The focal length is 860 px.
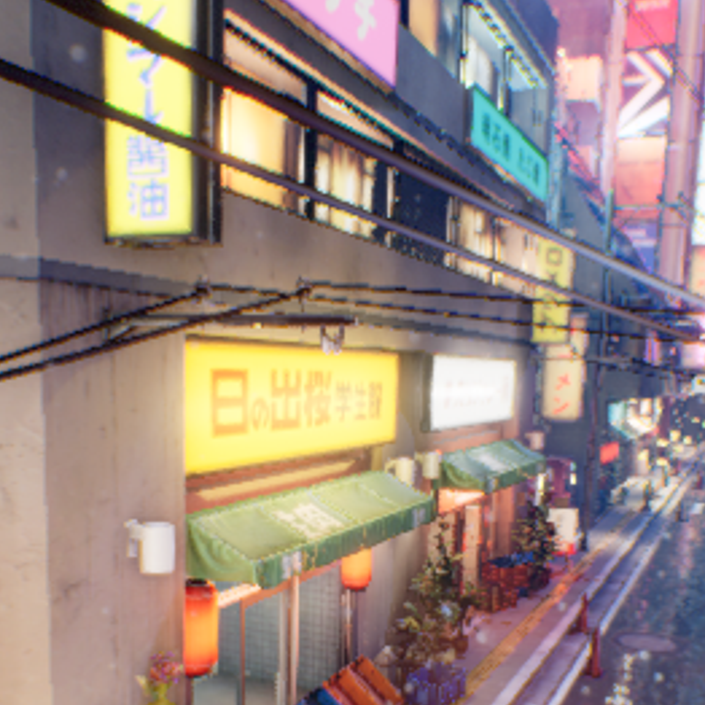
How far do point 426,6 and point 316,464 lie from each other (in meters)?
8.15

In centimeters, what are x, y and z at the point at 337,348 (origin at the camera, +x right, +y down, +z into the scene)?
(-11, 2, 636)

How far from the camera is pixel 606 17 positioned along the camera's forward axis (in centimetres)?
5150

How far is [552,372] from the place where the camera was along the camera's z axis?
2850cm

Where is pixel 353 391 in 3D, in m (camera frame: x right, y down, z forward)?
(0.02, 0.62, 12.02)

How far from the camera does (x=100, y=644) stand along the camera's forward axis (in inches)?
279

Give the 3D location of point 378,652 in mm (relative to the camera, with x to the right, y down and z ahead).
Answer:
(418, 4941, 13445)

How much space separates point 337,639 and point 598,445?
20963mm

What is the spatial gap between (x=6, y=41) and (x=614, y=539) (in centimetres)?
2393

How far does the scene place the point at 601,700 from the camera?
13364 mm

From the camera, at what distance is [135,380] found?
25.0ft

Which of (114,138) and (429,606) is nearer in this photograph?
(114,138)

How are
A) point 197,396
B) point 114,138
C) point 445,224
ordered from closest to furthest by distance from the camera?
point 114,138, point 197,396, point 445,224

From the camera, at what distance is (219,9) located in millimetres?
7244

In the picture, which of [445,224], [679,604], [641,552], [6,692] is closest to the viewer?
[6,692]

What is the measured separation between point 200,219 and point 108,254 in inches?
36.4

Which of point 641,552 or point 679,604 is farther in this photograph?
point 641,552

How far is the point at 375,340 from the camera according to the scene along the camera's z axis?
40.5ft

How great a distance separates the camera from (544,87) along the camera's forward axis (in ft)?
68.0

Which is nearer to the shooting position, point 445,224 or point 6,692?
point 6,692

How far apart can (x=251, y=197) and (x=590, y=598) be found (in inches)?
546

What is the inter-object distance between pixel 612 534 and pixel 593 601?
27.0 feet

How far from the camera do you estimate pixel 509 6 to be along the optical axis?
17708 millimetres
